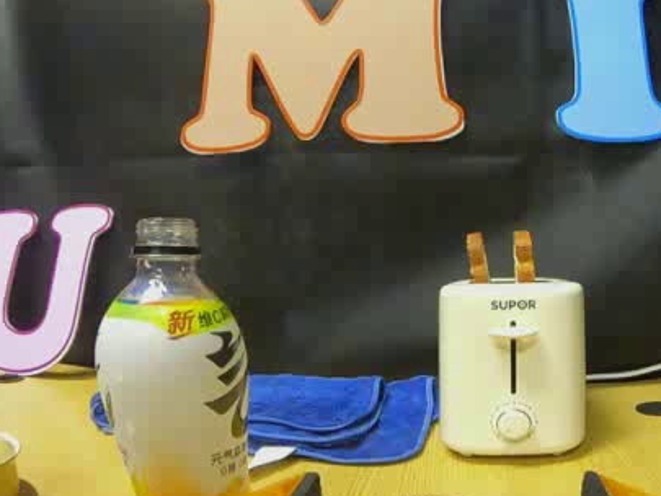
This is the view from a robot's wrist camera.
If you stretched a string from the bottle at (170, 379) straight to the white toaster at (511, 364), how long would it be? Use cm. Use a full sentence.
The actual distance between the bottle at (170, 379) and the white toaster at (511, 364) is close to 29.2 centimetres.

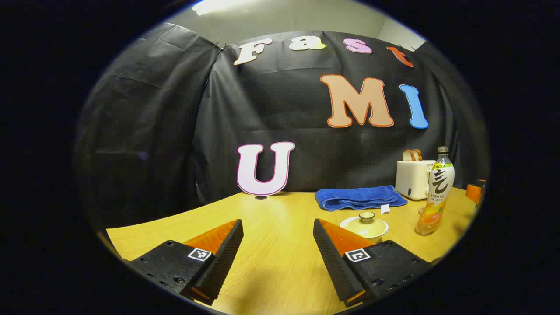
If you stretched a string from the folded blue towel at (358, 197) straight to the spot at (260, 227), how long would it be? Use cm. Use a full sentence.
The actual distance between the folded blue towel at (358, 197) and the spot at (260, 227) is close to 35.2 centimetres.

